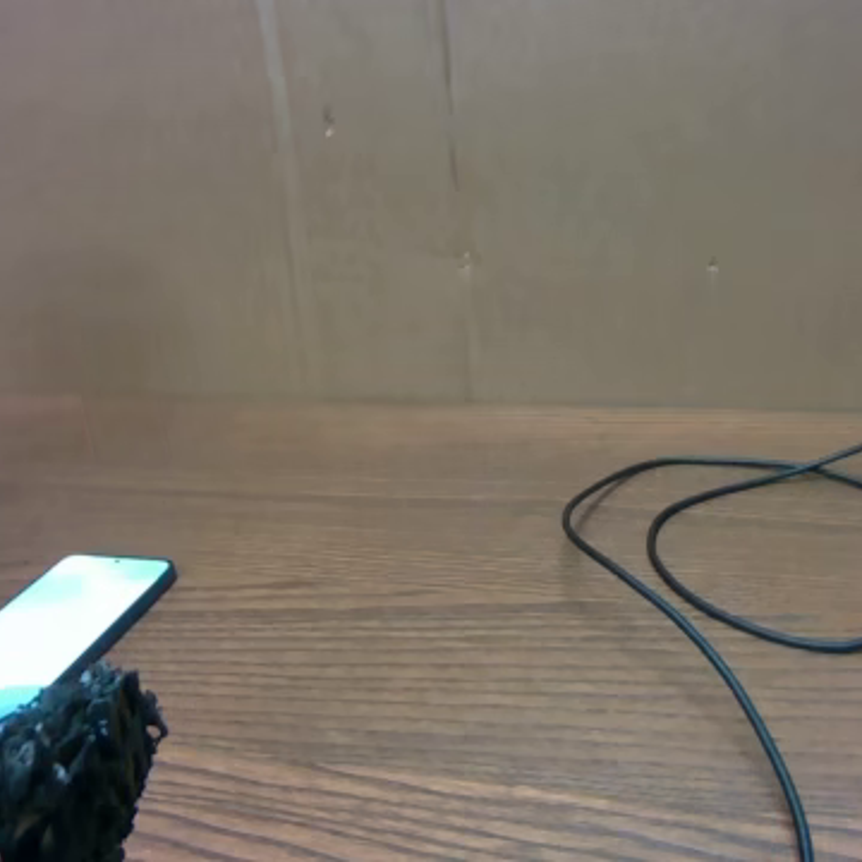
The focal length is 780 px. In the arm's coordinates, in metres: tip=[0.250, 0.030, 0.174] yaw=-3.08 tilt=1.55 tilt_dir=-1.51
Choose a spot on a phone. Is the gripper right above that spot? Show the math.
Phone: at (70, 614)
Where the gripper would land: below the picture
Error right in the picture ≈ -0.256 m
Error up in the picture ≈ 0.253 m
Picture right, in the arm's axes = (cos(yaw), sin(yaw)) = (cos(-3.08), sin(-3.08)) = (-0.998, -0.062)
Picture up, in the arm's axes = (-sin(yaw), cos(yaw)) = (0.062, -0.998)
Move = error right × picture right + error up × picture up = -0.256 × (-0.998, -0.062) + 0.253 × (0.062, -0.998) = (0.271, -0.237) m
New position = tip + move = (0.250, 0.030) + (0.271, -0.237) = (0.521, -0.207) m
Distance to move = √(0.271² + (-0.237)²) = 0.360 m
Lined up (within 0.02 m)? 0.360 ≥ 0.02, so no
